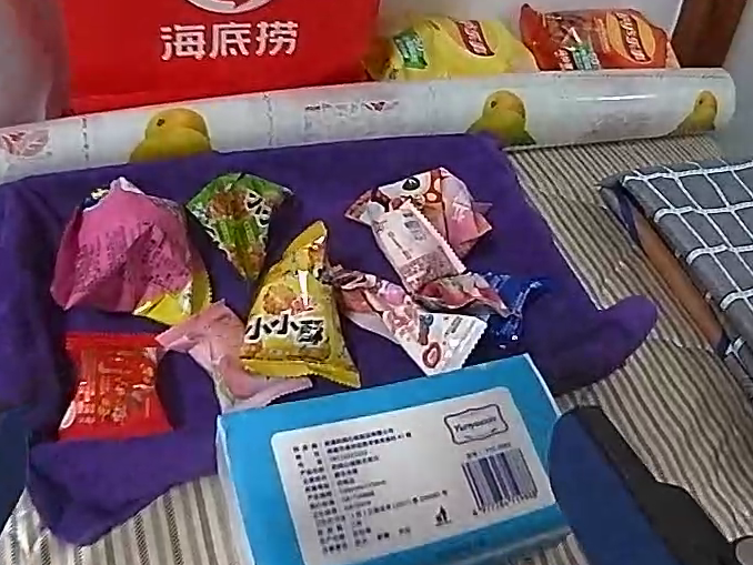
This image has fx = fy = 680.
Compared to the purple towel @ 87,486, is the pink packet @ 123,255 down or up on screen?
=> Up
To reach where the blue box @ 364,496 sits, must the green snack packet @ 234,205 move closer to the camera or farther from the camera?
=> Closer
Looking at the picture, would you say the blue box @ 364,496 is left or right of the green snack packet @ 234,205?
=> Right
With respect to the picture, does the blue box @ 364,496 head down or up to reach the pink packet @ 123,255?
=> Up
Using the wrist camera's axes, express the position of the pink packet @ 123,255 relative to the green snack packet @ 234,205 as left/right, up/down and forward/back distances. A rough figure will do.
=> Left: 6 centimeters, down: 3 centimeters, back: 5 centimeters
